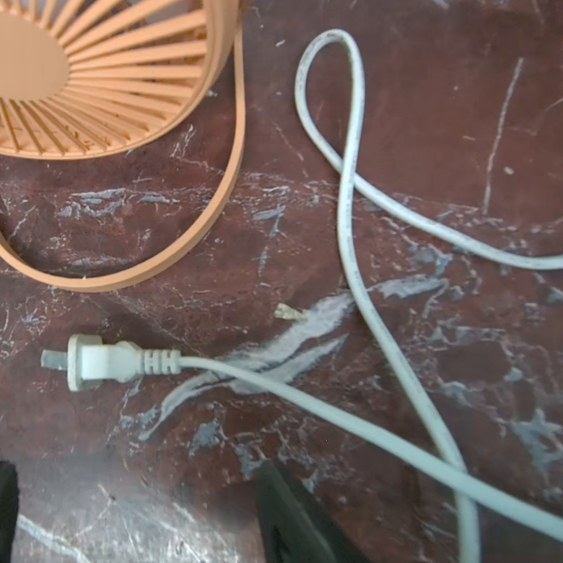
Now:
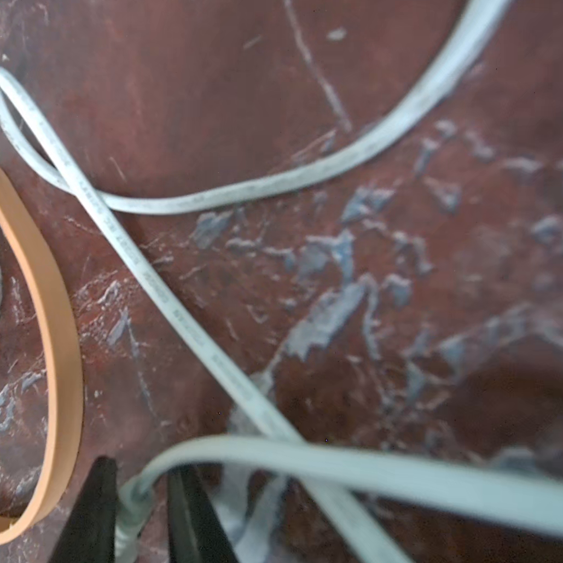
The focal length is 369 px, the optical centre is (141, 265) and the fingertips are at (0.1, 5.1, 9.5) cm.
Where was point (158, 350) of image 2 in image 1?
[291, 243]
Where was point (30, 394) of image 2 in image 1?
[146, 207]
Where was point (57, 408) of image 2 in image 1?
[197, 230]
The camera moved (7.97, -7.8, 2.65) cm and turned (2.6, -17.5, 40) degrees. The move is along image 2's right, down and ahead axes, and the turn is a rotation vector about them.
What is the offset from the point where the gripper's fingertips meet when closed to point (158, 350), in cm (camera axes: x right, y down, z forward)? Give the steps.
Match in image 1: (291, 243)
Lens distortion: small
Without the rotation = (291, 243) rotated by (-2.6, 17.5, -40) degrees = (377, 107)
Parallax in y = 107 − 350 = -243 px
Pixels from centre = 107 − 265 = -158 px
Depth = (focal length × move down − pixels from centre × move ahead) / parallax = (369 × (-7.8) − (-158) × 2.65) / (-243) = (-2878.2 − (-418.7)) / (-243) = -2459.5 / (-243) = 10.1 cm
Right of the camera = (x − centre x) × depth / focal length = (158 − 141) × 10.1 / 369 = 0.5 cm
Down from the camera = (y − centre y) × depth / focal length = (350 − 265) × 10.1 / 369 = 2.3 cm
Offset = (right, down, depth) − fingertips = (0.5, 2.3, 10.1) − (0.1, 5.1, 9.5) = (0.4, -2.8, 0.6) cm
Would the fingertips close on that exact spot? no
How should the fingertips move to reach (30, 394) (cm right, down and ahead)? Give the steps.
Match in image 1: (146, 207)
Lens distortion: small
Without the rotation = (146, 207) rotated by (-2.6, 17.5, -40) degrees = (218, 193)
Parallax in y = 193 − 394 = -201 px
Pixels from centre = 193 − 265 = -72 px
Depth = (focal length × move down − pixels from centre × move ahead) / parallax = (369 × (-7.8) − (-72) × 2.65) / (-201) = (-2878.2 − (-190.8)) / (-201) = -2687.4 / (-201) = 13.4 cm
Right of the camera ≈ -4.0 cm
Down from the camera ≈ 4.4 cm
Offset = (right, down, depth) − fingertips = (-4.0, 4.4, 13.4) − (0.1, 5.1, 9.5) = (-4.1, -0.7, 3.9) cm
Would the fingertips close on that exact spot? no
